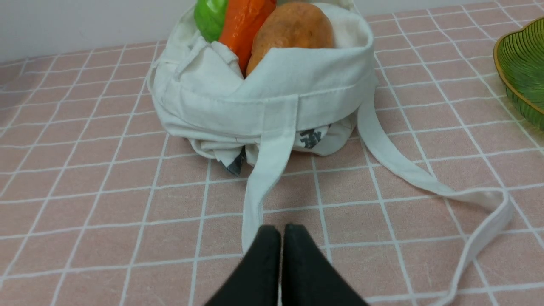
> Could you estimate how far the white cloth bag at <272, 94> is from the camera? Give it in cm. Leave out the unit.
26
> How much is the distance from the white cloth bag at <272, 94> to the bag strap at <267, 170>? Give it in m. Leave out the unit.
0.05
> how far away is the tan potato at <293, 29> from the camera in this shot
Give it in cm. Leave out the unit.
29
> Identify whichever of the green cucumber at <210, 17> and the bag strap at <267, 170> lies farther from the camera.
green cucumber
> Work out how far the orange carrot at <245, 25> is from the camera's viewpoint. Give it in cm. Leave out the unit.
32
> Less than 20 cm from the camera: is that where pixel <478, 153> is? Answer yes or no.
No.
